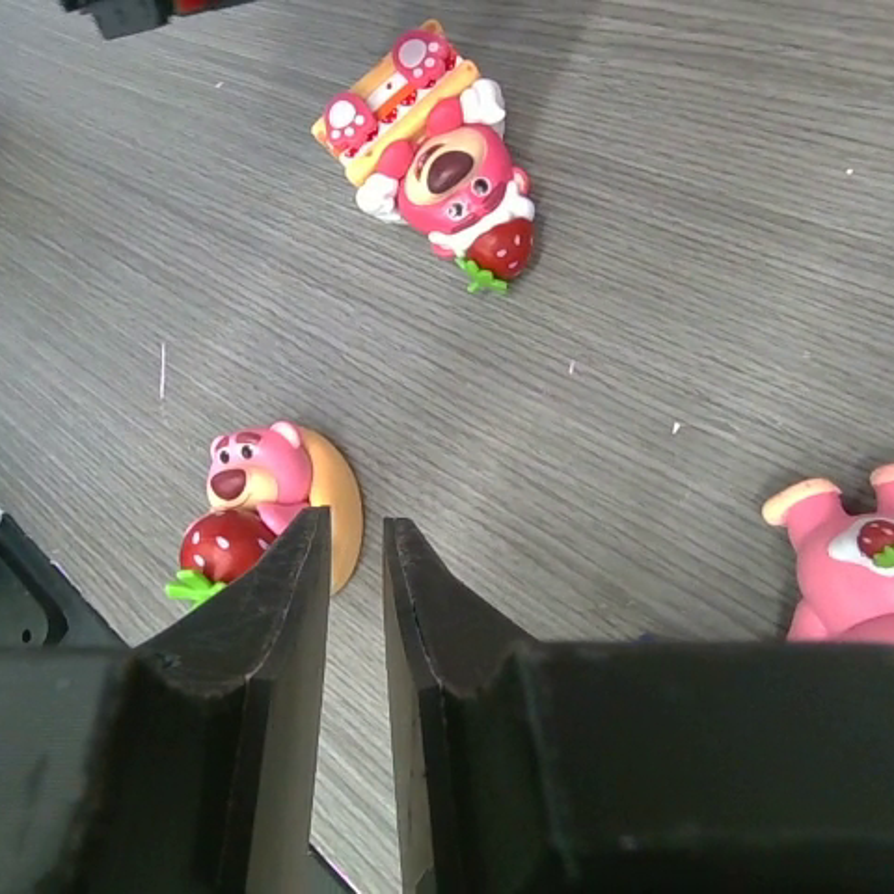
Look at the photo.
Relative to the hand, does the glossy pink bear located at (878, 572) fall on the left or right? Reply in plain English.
Confirmed: right.

